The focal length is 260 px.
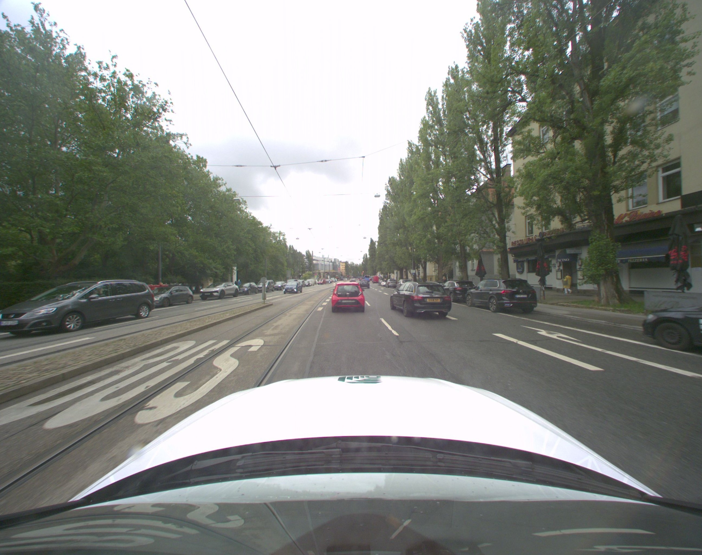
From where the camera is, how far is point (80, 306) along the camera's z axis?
29.8 feet

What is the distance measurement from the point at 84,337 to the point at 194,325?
2767mm

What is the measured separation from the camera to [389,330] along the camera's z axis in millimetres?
7910

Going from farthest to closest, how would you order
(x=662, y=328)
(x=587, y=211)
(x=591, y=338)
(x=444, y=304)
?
(x=587, y=211) → (x=444, y=304) → (x=591, y=338) → (x=662, y=328)

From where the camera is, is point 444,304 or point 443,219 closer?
point 444,304

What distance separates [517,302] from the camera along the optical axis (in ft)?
38.5

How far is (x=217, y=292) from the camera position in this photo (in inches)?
981

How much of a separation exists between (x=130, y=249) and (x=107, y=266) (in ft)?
19.7

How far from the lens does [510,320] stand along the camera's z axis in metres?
10.0

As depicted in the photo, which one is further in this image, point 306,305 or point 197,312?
point 306,305

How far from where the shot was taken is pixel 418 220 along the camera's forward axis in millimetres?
31397

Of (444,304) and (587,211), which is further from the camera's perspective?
(587,211)

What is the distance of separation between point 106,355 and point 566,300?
20.6 m

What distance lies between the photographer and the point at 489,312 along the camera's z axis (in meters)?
12.8

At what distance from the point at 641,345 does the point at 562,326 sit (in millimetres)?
2636

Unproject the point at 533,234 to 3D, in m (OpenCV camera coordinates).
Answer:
(18.68, -4.32, 27.67)

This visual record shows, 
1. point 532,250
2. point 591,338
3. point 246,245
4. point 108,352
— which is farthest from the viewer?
point 246,245

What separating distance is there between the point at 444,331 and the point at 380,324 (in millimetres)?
2152

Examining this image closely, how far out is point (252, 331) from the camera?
8.04 m

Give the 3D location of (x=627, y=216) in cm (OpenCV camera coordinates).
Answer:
(1735, -372, 1681)

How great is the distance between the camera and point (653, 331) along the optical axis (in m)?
6.19

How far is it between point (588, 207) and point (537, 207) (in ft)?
8.27

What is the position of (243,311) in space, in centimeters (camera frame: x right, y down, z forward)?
(-522, 162, 1223)
